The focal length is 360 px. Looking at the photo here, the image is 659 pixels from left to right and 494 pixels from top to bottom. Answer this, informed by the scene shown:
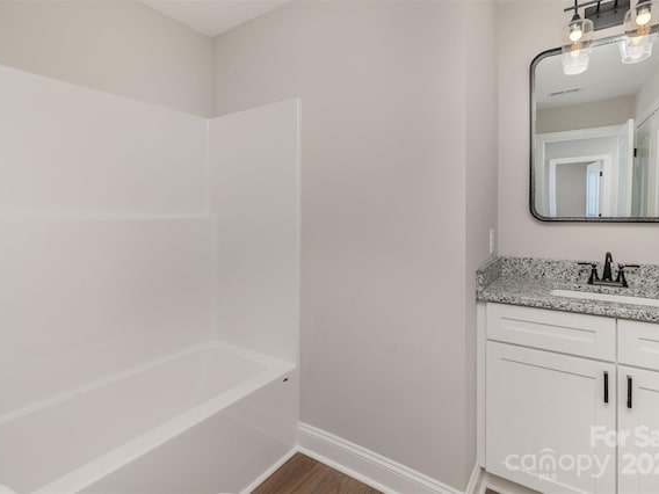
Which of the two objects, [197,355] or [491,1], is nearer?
[491,1]

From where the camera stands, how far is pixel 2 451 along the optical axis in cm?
152

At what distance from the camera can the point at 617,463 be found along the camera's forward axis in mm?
1408

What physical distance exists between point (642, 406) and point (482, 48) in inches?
66.7

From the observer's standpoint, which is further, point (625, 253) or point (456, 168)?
point (625, 253)

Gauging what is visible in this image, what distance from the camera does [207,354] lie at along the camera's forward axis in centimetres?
236

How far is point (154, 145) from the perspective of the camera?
216 centimetres

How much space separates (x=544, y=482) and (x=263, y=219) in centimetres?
191

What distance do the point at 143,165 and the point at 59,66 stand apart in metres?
0.57

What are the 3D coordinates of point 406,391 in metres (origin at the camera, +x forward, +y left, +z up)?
(1.67, -0.36, -0.68)

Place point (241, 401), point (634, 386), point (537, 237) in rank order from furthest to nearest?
point (537, 237) → point (241, 401) → point (634, 386)

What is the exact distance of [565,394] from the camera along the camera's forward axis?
150cm

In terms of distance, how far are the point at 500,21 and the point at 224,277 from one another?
232 cm

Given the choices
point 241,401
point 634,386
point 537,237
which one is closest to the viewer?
point 634,386

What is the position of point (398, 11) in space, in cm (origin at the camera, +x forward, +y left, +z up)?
(165, -32, 108)

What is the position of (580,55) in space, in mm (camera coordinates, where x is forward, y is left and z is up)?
(1807, -1286, 982)

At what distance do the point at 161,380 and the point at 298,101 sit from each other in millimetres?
1771

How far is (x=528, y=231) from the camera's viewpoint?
6.86 ft

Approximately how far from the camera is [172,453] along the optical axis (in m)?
1.43

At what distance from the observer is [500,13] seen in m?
2.09

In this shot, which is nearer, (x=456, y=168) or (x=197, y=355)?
(x=456, y=168)

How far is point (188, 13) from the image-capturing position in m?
2.21

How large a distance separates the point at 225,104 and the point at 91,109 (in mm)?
804
